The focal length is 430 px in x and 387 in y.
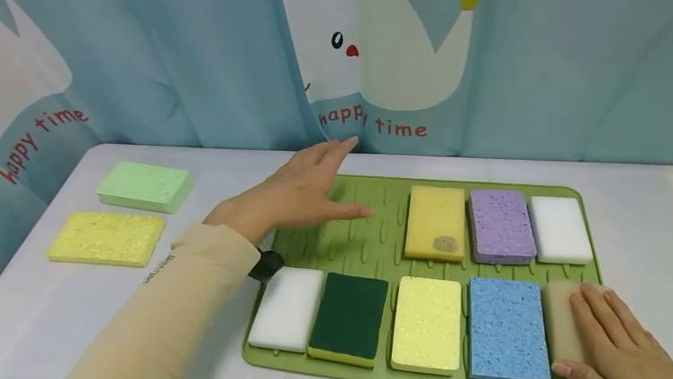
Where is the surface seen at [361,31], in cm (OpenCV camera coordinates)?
(3.1, -20.4, 52.8)

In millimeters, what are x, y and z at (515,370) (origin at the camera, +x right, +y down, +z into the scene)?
(176, 195, 388)

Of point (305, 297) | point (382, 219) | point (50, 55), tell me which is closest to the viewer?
point (305, 297)

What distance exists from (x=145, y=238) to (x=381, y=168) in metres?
0.33

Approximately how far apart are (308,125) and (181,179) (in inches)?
8.05

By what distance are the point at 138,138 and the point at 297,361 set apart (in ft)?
1.60

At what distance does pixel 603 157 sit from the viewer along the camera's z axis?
1.987 ft

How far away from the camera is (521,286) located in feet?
1.48

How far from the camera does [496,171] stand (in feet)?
1.99

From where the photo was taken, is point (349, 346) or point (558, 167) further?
point (558, 167)

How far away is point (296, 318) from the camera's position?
444 mm

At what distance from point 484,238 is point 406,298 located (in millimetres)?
128

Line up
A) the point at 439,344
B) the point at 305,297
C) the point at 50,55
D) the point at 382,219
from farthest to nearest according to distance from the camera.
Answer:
the point at 50,55 > the point at 382,219 > the point at 305,297 > the point at 439,344

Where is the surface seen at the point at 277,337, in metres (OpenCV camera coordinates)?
(-0.061, 0.170, 0.432)

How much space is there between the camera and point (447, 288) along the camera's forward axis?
451mm

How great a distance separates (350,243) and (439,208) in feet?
0.40

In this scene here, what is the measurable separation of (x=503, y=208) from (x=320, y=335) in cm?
28.0

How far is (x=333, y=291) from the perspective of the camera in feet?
1.50

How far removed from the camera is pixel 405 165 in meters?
0.62

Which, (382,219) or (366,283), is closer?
(366,283)

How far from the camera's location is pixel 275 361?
44.2cm

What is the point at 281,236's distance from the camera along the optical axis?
0.55 meters

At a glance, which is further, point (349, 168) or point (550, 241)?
point (349, 168)
